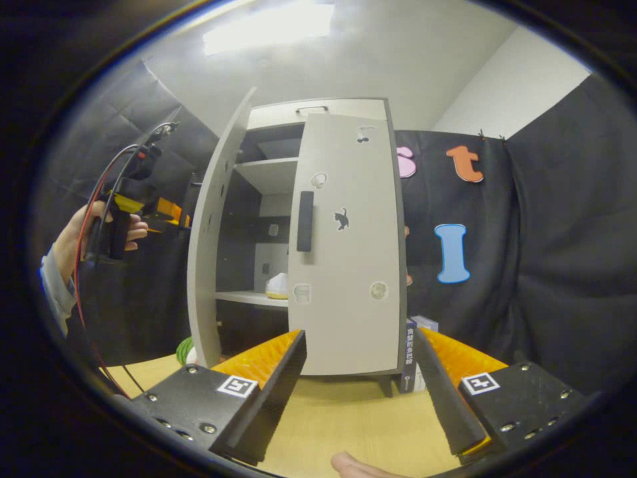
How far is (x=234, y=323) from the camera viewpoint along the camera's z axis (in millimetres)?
622

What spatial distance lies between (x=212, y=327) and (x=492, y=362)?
0.587 metres

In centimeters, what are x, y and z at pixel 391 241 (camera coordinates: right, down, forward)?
(17.6, 0.6, 49.0)

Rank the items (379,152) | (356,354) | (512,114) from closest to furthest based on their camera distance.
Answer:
(356,354), (379,152), (512,114)

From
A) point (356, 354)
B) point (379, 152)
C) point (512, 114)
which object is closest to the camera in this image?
point (356, 354)

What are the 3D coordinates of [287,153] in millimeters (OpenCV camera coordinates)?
(-147, -417, 845)

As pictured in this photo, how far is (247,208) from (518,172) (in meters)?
1.438

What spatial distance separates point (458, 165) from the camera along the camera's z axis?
0.923m

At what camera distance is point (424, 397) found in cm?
36.5

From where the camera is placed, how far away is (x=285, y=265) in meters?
0.838

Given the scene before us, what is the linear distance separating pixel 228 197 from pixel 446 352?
70.3cm

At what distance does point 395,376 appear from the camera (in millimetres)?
462

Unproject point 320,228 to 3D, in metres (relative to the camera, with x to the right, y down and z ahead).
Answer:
(0.005, -0.027, 0.494)

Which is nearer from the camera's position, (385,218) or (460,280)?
(385,218)

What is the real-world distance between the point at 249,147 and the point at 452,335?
1.316 m

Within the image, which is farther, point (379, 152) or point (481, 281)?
point (481, 281)

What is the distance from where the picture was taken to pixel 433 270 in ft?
2.888

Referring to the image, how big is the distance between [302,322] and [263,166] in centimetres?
55.9

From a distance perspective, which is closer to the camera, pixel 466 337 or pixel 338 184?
pixel 338 184

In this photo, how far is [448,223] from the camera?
2.935ft

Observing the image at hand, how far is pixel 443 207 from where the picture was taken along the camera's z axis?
3.005 feet

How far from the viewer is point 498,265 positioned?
772mm

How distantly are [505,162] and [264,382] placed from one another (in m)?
1.484
